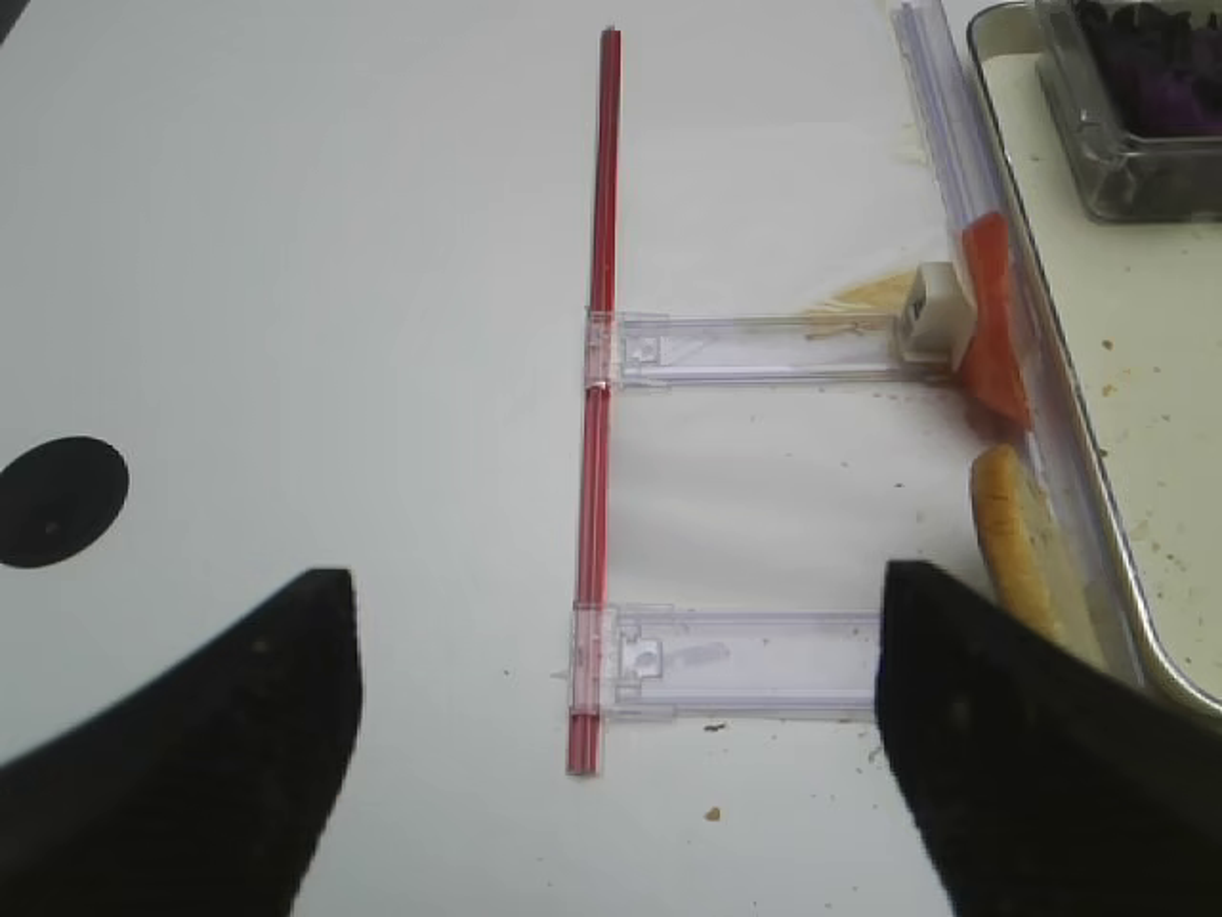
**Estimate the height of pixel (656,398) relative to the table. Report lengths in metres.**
0.000 m

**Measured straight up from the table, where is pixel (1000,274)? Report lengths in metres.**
0.052 m

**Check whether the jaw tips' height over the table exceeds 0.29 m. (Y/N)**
N

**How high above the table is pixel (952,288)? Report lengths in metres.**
0.045 m

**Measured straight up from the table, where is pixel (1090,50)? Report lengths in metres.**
0.034 m

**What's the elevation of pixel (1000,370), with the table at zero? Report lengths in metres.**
0.032 m

